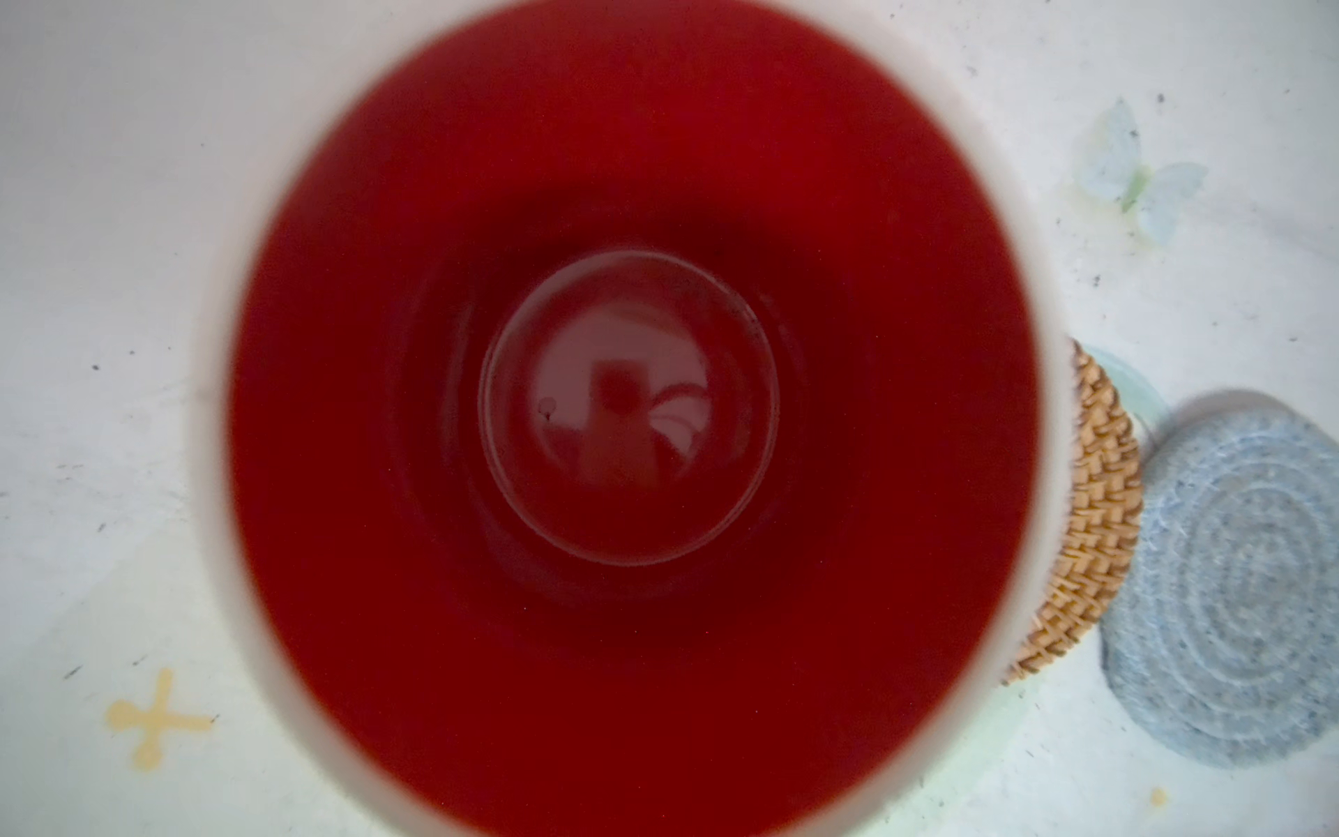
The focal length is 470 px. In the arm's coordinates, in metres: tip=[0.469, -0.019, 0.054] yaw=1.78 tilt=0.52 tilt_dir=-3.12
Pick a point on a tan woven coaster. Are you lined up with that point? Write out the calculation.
Tan woven coaster: pixel (1086, 543)
Where the gripper would land: (633, 602)
Error right in the picture ≈ 0.138 m
Error up in the picture ≈ 0.013 m
Picture right, in the arm's axes = (cos(yaw), sin(yaw)) = (cos(1.78), sin(1.78)) = (-0.208, 0.978)
Picture up, in the arm's axes = (-sin(yaw), cos(yaw)) = (-0.978, -0.208)
Move = error right * picture right + error up * picture up = 0.138 * (-0.208, 0.978) + 0.013 * (-0.978, -0.208) = (-0.041, 0.132) m
Goal = tip + move = (0.469, -0.019) + (-0.041, 0.132) = (0.428, 0.113) m
Distance to move = sqrt((-0.041)^2 + 0.132^2) = 0.138 m
Lined up (within 0.02 m)? 0.138 >= 0.02, so no
